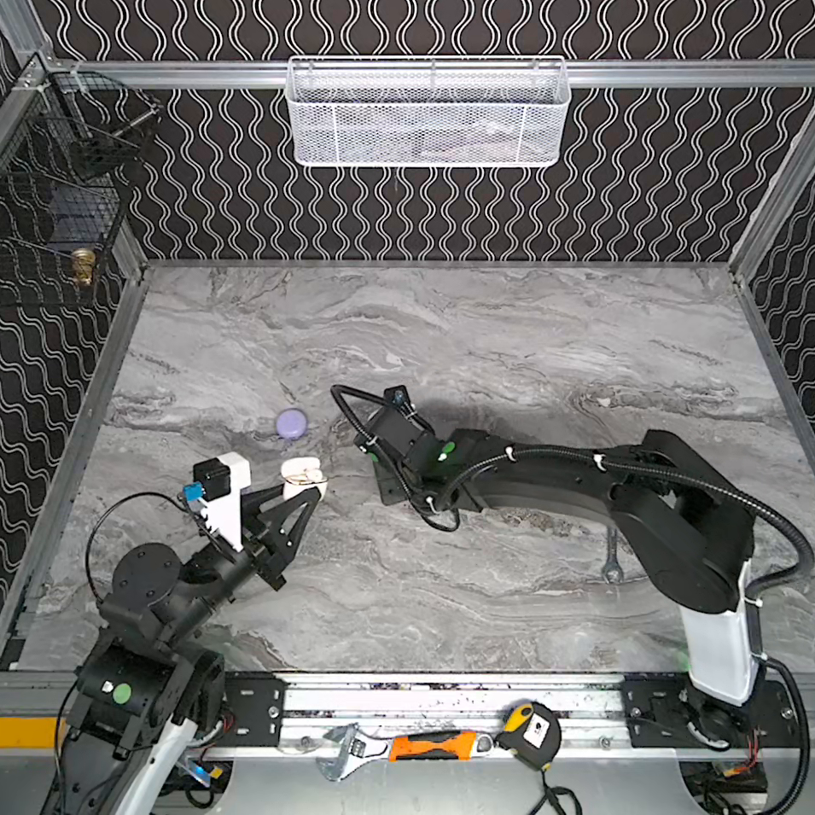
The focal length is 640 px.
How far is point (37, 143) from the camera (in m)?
0.96
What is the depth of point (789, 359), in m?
1.13
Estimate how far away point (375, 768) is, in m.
0.73
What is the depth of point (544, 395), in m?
1.05
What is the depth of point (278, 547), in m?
0.66
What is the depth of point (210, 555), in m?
0.64
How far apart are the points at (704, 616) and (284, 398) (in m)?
0.69
